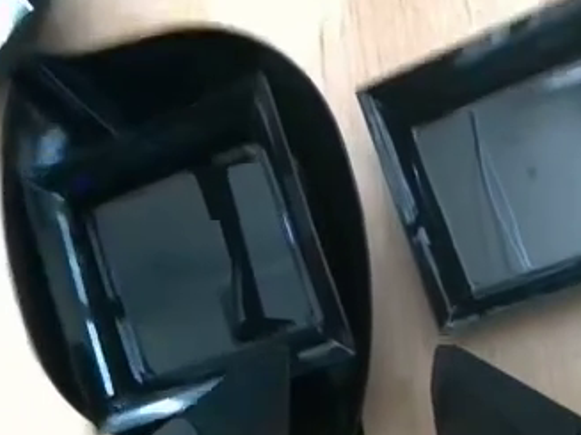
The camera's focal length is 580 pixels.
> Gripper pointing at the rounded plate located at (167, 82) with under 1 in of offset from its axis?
No.
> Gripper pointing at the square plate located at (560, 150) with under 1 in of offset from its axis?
No.
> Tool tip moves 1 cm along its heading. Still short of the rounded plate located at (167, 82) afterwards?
Yes.
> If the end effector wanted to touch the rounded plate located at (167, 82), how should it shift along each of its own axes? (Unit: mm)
Left by 40 mm, up by 53 mm, forward by 33 mm.
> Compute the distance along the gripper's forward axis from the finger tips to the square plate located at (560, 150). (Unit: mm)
41 mm.
